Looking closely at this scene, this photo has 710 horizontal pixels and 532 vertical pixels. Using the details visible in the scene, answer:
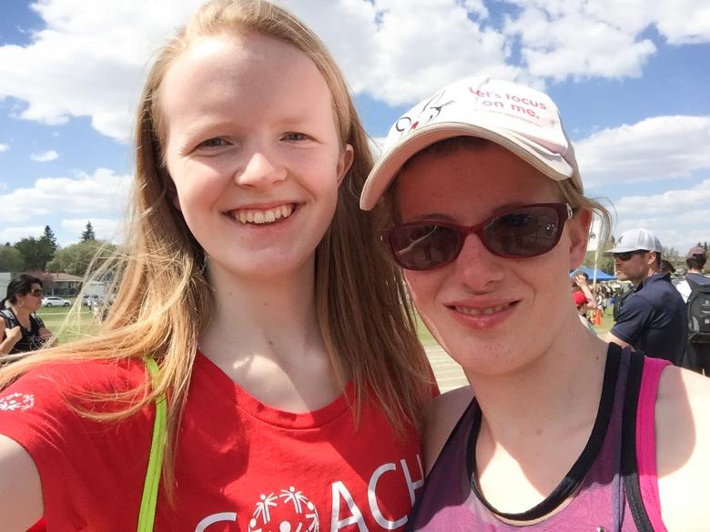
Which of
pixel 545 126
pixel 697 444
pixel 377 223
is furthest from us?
pixel 377 223

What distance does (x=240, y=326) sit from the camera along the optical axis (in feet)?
5.51

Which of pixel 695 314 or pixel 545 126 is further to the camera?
pixel 695 314

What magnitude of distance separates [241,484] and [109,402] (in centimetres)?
36

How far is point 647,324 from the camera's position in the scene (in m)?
5.55

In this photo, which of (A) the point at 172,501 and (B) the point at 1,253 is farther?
(B) the point at 1,253

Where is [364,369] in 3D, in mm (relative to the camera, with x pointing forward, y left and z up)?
(1784, -30, -325)

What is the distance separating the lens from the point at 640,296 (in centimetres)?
562

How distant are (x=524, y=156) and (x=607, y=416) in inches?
24.2

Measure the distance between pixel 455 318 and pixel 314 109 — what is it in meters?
0.70

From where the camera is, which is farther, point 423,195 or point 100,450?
point 423,195

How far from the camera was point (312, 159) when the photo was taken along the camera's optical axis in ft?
5.25

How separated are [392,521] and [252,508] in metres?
0.39

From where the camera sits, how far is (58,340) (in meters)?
1.93

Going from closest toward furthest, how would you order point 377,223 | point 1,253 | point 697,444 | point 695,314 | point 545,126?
1. point 697,444
2. point 545,126
3. point 377,223
4. point 695,314
5. point 1,253

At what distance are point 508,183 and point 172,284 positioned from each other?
3.25 feet

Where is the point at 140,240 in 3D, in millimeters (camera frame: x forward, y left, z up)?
(1774, 667, 79)

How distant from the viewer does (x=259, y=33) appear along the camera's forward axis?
158 centimetres

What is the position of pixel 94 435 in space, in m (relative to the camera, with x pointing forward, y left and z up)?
(1.24, 0.57, -0.37)

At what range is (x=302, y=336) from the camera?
1797 millimetres

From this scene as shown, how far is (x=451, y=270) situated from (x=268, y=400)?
61cm

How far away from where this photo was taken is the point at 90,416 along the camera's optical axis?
1.23 meters

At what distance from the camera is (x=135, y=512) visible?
4.15ft
